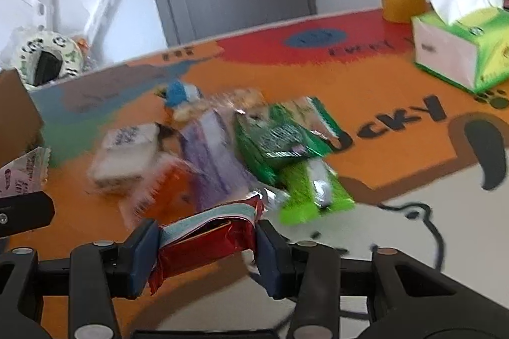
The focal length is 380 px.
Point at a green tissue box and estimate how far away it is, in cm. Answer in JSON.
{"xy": [481, 51], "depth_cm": 27.5}
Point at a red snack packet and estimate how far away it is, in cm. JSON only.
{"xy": [200, 240], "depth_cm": 13.5}
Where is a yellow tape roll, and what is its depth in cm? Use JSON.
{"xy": [403, 3], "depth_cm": 51.0}
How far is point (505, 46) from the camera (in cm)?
28.3
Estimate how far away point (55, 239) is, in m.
0.269
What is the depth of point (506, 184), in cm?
20.1
